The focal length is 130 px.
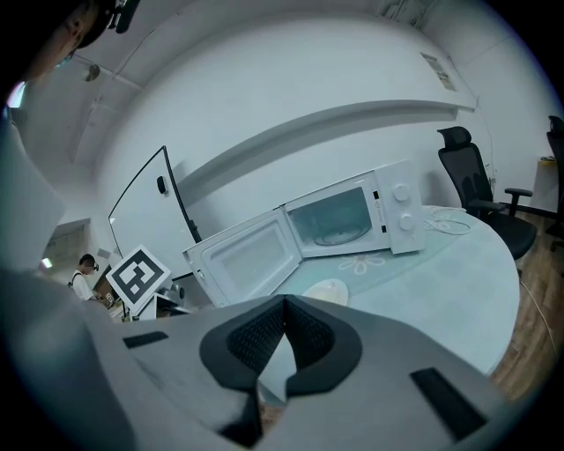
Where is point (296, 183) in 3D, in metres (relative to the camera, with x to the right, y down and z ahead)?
(0.093, -0.305, 0.918)

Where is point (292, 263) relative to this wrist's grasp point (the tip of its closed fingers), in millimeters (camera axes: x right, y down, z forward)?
(41, 91, 394)

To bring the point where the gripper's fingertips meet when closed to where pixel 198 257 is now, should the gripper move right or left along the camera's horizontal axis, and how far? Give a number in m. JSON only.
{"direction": "left", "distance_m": 0.197}

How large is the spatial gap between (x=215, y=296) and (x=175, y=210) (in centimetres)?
72.4

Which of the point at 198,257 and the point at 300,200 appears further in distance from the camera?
the point at 300,200

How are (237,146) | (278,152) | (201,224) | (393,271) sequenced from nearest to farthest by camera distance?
(393,271)
(237,146)
(278,152)
(201,224)

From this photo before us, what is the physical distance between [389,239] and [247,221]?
16.71 inches

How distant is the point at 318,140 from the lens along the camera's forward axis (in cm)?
85.2

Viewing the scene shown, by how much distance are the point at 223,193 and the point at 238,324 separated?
3.469ft

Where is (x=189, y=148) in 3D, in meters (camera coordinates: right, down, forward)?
(-0.685, -0.573, 0.775)

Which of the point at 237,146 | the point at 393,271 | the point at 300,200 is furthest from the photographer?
the point at 237,146

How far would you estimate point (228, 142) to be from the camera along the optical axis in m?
0.757

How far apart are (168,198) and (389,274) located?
1148 millimetres

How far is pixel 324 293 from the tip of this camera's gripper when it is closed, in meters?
0.266

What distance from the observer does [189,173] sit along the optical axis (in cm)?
81.1

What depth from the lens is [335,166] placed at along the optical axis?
2.865ft

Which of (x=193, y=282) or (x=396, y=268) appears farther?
(x=193, y=282)

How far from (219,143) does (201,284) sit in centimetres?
88.1

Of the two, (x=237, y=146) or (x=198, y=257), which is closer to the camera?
(x=198, y=257)

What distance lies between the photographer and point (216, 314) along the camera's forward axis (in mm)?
71

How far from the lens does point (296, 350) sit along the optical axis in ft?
0.267

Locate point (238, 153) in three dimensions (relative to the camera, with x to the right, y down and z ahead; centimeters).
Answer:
(-32.7, -53.0, 87.0)

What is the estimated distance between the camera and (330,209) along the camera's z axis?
66.4cm

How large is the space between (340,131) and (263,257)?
1025mm

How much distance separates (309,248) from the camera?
1.747 ft

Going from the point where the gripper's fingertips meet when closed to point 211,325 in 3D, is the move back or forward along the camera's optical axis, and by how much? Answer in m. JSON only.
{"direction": "back", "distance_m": 0.048}

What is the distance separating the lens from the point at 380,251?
38.2 centimetres
